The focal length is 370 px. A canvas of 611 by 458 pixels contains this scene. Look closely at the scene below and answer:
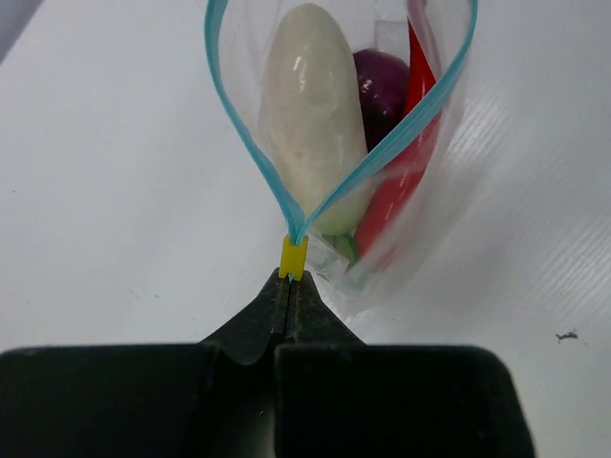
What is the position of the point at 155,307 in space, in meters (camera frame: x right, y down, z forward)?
(-0.140, 0.067, 0.340)

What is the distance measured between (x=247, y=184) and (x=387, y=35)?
17.2 centimetres

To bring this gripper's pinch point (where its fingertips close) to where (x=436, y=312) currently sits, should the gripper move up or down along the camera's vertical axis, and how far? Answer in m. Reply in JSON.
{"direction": "down", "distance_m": 0.040}

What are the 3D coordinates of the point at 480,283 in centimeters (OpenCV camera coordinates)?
(12.3, 3.5, 26.4)

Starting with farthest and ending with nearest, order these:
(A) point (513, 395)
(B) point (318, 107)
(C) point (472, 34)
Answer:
(C) point (472, 34), (B) point (318, 107), (A) point (513, 395)

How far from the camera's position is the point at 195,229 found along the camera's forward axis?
339mm

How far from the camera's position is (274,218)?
12.50 inches

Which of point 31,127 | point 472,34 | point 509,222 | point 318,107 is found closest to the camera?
point 318,107

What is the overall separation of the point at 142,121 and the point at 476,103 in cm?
30.8

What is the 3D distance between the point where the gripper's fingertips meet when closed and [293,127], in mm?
93

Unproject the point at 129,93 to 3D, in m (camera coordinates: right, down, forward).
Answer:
(-0.185, -0.146, 0.383)

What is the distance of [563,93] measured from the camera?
265 millimetres

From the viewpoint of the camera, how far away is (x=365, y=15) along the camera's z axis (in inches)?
12.58

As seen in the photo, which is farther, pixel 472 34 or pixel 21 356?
pixel 472 34

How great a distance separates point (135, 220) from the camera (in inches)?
14.13

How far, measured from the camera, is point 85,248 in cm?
37.2

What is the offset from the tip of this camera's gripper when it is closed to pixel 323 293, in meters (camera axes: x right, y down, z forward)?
(0.018, 0.030, 0.145)

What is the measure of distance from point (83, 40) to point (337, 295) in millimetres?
397

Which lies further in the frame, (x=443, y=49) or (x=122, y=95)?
(x=122, y=95)

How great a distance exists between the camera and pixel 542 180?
26.1 centimetres

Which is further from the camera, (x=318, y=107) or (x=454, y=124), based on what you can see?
(x=454, y=124)

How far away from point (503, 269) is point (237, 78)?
0.280m

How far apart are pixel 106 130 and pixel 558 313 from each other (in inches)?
17.02

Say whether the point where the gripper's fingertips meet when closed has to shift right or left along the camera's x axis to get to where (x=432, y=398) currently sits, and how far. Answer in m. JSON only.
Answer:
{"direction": "right", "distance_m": 0.016}

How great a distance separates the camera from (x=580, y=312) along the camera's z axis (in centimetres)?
24.4

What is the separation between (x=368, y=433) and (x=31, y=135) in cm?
51.3

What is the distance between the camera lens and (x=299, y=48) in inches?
7.78
